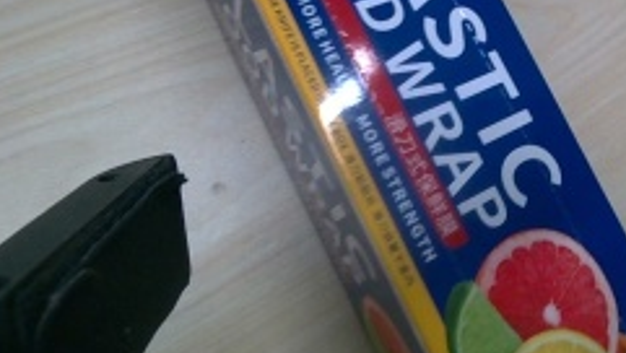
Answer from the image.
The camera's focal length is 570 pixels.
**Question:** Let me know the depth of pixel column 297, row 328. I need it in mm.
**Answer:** About 157 millimeters.

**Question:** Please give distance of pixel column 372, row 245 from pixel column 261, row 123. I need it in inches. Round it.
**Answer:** About 3 inches.

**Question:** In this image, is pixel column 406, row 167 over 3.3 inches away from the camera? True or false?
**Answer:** True.

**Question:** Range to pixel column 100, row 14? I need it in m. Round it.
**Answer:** About 0.16 meters.

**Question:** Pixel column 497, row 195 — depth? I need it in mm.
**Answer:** About 113 millimeters.

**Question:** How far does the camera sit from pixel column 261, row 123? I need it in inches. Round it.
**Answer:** About 6 inches.

